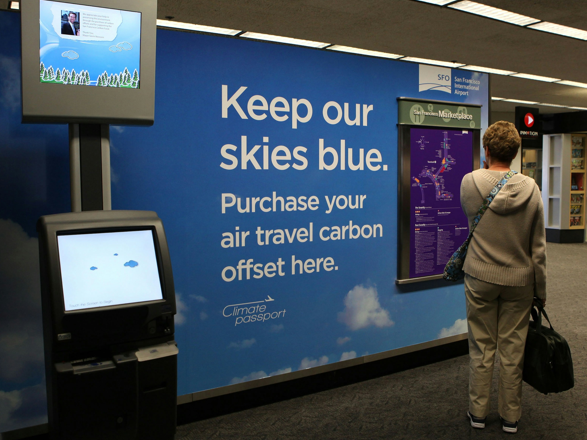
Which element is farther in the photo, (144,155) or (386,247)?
(386,247)

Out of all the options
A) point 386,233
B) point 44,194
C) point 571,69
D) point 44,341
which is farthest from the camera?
point 571,69

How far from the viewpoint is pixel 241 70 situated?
285 cm

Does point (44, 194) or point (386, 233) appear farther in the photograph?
point (386, 233)

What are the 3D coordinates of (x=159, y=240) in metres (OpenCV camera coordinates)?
(-0.53, 0.08, 1.88)

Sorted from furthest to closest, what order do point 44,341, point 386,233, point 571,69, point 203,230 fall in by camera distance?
point 571,69, point 386,233, point 203,230, point 44,341

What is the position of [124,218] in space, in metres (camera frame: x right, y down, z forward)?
(-0.66, -0.01, 1.86)

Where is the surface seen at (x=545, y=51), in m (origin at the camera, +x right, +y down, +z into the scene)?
(3.52, -2.35, 6.70)

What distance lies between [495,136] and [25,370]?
271 cm

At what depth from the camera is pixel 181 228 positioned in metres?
2.73

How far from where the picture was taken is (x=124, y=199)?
8.37 ft

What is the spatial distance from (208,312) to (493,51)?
19.2 ft

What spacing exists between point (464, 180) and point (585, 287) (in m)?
4.80

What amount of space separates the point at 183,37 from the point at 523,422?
9.69ft

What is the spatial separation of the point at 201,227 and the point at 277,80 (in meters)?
1.04

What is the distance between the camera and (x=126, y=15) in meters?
1.87

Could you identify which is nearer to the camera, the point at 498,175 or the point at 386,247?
the point at 498,175

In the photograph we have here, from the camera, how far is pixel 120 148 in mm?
2520

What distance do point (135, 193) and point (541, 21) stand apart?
512cm

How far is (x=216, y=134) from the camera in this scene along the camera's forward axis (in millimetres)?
2792

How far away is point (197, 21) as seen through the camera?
17.7ft

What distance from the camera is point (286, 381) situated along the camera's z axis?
314cm

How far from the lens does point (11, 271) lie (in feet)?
7.63
